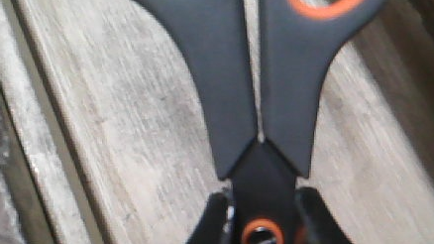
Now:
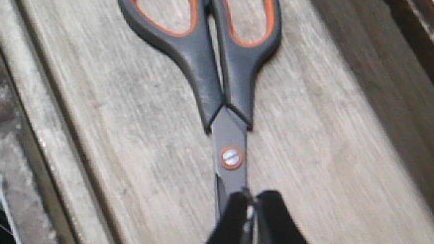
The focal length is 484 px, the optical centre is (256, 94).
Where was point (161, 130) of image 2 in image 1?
[168, 148]
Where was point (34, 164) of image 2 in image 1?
[21, 198]
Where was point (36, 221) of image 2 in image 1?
out of view
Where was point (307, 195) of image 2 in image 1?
hidden
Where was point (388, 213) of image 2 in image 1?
[417, 240]
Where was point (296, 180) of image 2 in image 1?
hidden
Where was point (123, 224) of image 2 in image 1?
out of view
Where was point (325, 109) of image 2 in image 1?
[346, 124]
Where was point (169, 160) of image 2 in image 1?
[177, 180]
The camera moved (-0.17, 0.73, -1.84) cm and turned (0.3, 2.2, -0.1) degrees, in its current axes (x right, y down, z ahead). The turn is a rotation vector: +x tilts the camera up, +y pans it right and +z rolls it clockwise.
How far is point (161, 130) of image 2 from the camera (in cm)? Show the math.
Same point in image 1: (168, 148)
Lens distortion: small
Without the rotation = (168, 148) rotated by (-0.3, -2.2, 0.1) degrees = (149, 151)
Disparity in y = 151 - 130 = 21 px
Pixels from centre = 151 - 94 = 57 px
Depth = (focal length * move down - pixels from centre * move ahead) / disparity = (484 * 0.73 - 57 * (-1.84)) / 21 = (353.32 - (-104.88)) / 21 = 458.2 / 21 = 21.8 cm
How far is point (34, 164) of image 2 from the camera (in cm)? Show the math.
Same point in image 1: (21, 198)
Lens distortion: small
Without the rotation = (21, 198) rotated by (-0.3, -2.2, 0.1) degrees = (-3, 202)
Disparity in y = 202 - 164 = 38 px
Pixels from centre = 202 - 94 = 108 px
Depth = (focal length * move down - pixels from centre * move ahead) / disparity = (484 * 0.73 - 108 * (-1.84)) / 38 = (353.32 - (-198.72)) / 38 = 552.04 / 38 = 14.5 cm
